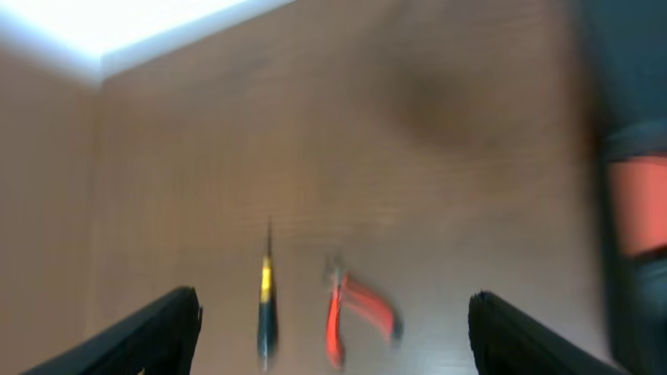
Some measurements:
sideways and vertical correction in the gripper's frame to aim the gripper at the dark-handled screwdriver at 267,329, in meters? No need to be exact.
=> The in-plane displacement from the gripper axis to the dark-handled screwdriver at 267,329 amounts to 0.08 m to the left and 0.25 m down.
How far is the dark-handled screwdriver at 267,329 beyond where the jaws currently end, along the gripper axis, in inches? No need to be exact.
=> That'd be 8 in.
